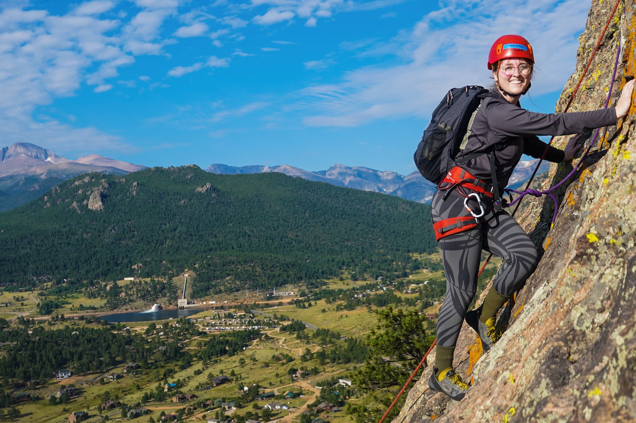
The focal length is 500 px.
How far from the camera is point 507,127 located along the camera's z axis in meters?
5.85

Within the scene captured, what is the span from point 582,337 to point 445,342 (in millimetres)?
2623

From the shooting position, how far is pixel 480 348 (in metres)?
7.90

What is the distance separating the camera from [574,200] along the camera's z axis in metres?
6.68

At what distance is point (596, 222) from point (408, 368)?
17830 millimetres

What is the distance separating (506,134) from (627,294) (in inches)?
88.9

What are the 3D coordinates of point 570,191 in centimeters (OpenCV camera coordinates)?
(345, -31, 701)

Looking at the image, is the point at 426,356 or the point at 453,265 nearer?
the point at 453,265

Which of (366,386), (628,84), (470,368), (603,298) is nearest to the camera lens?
(603,298)

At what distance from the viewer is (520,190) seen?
741cm

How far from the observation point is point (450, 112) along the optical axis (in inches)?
253

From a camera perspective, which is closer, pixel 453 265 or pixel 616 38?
pixel 453 265

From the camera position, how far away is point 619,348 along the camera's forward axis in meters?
4.27

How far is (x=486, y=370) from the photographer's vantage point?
6692 mm

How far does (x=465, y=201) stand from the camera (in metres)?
6.34

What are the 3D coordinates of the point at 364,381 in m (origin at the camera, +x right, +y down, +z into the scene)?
(1.92, 6.94, 22.00)

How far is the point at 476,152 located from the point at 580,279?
1.89 m

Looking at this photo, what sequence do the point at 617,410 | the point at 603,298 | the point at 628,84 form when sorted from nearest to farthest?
the point at 617,410 < the point at 603,298 < the point at 628,84

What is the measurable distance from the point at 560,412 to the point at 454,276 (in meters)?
2.28

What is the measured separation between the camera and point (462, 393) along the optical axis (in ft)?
23.1

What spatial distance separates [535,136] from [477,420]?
3.46 meters

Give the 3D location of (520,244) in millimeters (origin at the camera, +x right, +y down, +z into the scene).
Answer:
(2511, 370, 6424)

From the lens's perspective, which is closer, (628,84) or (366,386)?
(628,84)
